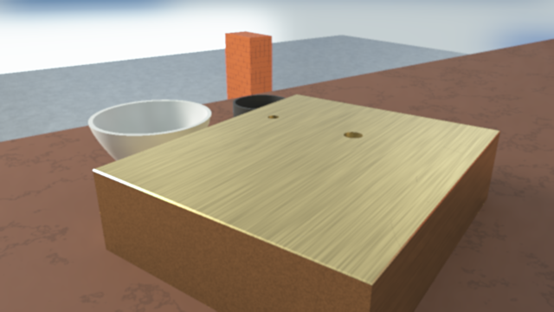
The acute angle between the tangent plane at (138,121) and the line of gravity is 27°.
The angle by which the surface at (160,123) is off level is 61°.
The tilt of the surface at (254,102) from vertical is 0°.
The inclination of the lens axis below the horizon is 22°.
